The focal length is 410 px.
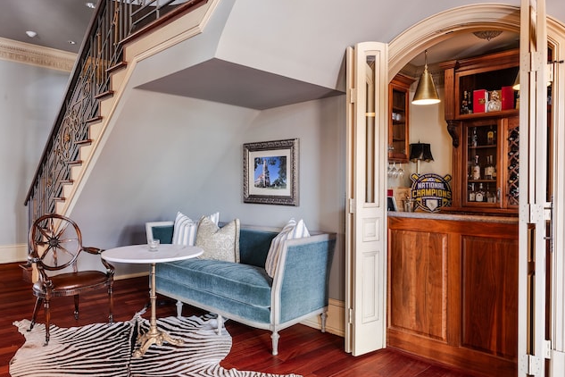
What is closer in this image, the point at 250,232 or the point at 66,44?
the point at 250,232

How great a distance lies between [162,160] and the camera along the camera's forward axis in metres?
4.36

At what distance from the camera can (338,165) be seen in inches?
140

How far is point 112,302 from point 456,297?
3.04 meters

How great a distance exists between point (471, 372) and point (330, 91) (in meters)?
2.31

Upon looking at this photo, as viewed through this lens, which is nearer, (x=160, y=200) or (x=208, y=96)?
(x=208, y=96)

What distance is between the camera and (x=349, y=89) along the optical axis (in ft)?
10.1

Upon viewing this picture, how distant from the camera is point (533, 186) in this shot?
2.26 meters

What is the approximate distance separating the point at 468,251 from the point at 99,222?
12.6 feet

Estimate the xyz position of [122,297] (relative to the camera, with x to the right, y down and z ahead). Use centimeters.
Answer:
(-173, 118, 447)

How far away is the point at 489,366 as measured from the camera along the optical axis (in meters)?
2.74

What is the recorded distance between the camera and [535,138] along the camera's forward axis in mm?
2248

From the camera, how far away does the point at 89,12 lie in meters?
5.01

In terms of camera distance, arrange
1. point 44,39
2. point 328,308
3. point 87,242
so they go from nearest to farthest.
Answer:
point 328,308, point 87,242, point 44,39

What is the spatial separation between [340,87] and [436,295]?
69.1 inches

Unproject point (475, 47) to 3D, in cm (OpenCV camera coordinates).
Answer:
(203, -148, 436)

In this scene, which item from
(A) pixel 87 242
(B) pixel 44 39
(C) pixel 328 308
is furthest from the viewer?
(B) pixel 44 39

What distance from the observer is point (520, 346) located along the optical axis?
2.31 metres

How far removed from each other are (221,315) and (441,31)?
8.90ft

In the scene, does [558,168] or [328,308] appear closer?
[558,168]

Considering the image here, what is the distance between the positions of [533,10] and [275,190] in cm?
255

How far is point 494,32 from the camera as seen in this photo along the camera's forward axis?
378 centimetres

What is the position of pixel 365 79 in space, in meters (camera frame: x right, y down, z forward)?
(0.62, -0.80, 3.07)
